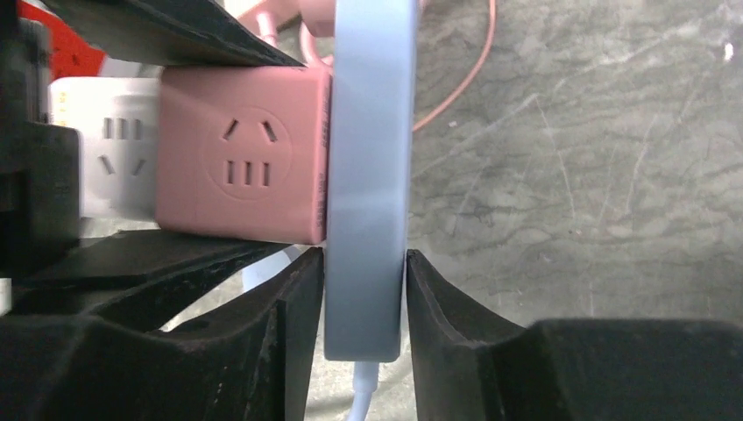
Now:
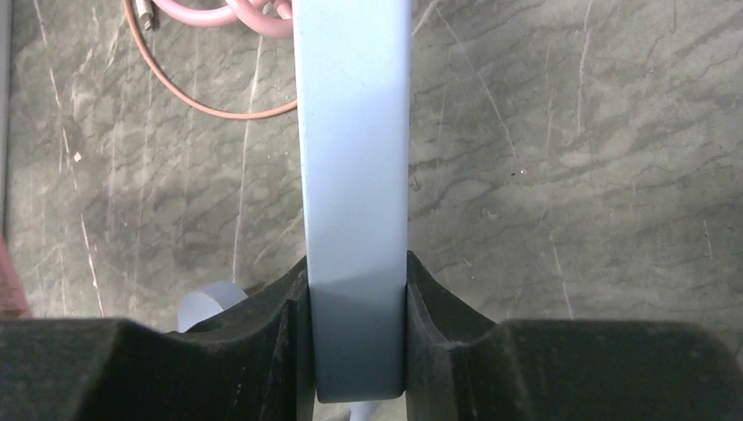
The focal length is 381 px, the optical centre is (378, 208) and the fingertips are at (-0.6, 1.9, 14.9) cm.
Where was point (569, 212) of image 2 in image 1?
[608, 270]
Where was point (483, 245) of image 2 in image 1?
[534, 280]
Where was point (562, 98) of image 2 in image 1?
[618, 186]
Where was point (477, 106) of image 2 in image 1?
[552, 176]
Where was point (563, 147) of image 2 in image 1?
[612, 221]
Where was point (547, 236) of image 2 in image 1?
[587, 284]
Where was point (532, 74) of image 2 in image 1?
[599, 163]
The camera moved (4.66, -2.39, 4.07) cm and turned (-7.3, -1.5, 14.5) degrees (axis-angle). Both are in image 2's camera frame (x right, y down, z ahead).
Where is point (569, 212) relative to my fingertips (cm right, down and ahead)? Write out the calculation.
In image 1: (608, 270)
Lens distortion: small
With the camera's turn undone = (608, 270) rotated by (7.3, 1.5, -14.5) degrees = (623, 161)
Disparity in x = 623 - 569 = 54 px
Pixels from centre = 623 - 378 = 245 px
Depth = (focal length * move right - pixels from centre * move ahead) / disparity = (381 * 4.66 - 245 * 4.07) / 54 = (1775.46 - 997.15) / 54 = 778.31 / 54 = 14.4 cm
Right of the camera = (x - centre x) * depth / focal length = (569 - 378) * 14.4 / 381 = 7.2 cm
Down from the camera = (y - centre y) * depth / focal length = (212 - 208) * 14.4 / 381 = 0.2 cm
Offset = (right, down, depth) - fingertips = (7.2, 0.2, 14.4) - (-0.6, 1.9, 14.9) = (7.8, -1.7, -0.5) cm
Would the fingertips close on that exact spot? no
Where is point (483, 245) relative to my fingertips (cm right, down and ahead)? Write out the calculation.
In image 1: (534, 280)
Lens distortion: small
With the camera's turn undone = (534, 280) rotated by (7.3, 1.5, -14.5) degrees = (551, 189)
Disparity in x = 551 - 483 = 68 px
Pixels from centre = 551 - 378 = 173 px
Depth = (focal length * move right - pixels from centre * move ahead) / disparity = (381 * 4.66 - 173 * 4.07) / 68 = (1775.46 - 704.11) / 68 = 1071.35 / 68 = 15.8 cm
Right of the camera = (x - centre x) * depth / focal length = (483 - 378) * 15.8 / 381 = 4.4 cm
Down from the camera = (y - centre y) * depth / focal length = (245 - 208) * 15.8 / 381 = 1.5 cm
Offset = (right, down, depth) - fingertips = (4.4, 1.5, 15.8) - (-0.6, 1.9, 14.9) = (5.0, -0.4, 0.9) cm
Would the fingertips close on that exact spot? maybe
